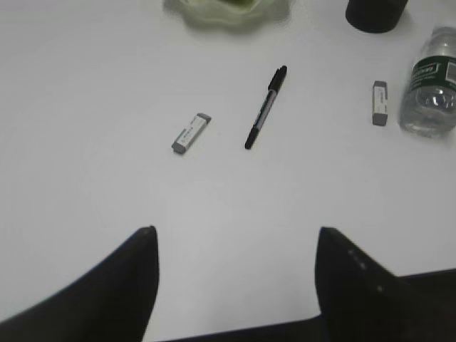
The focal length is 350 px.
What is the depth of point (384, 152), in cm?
40.2
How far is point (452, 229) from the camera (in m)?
0.353
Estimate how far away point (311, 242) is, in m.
0.347
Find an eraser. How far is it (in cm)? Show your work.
Pixel: (192, 134)
Edge pixels: (174, 152), (206, 114)
Span in the image = sqrt((206 - 174)**2 + (152 - 114)**2) = 50 px
Physical span ~ 6.2 cm
Distance = focal length * physical span / span in the image = 350 * 6.2 / 50 = 43.4 cm
